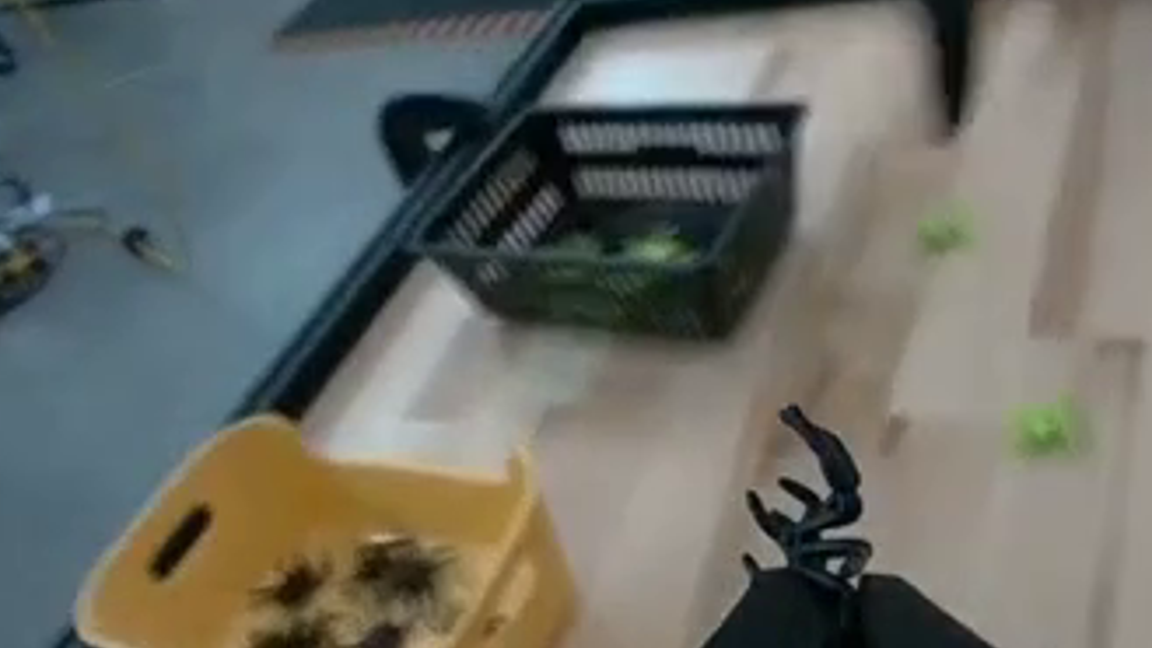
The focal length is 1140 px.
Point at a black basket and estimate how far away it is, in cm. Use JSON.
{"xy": [621, 215], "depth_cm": 56.0}
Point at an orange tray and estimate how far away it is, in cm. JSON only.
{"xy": [330, 618], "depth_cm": 42.0}
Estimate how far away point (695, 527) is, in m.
0.410
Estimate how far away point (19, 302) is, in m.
2.546
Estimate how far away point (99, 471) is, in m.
2.007
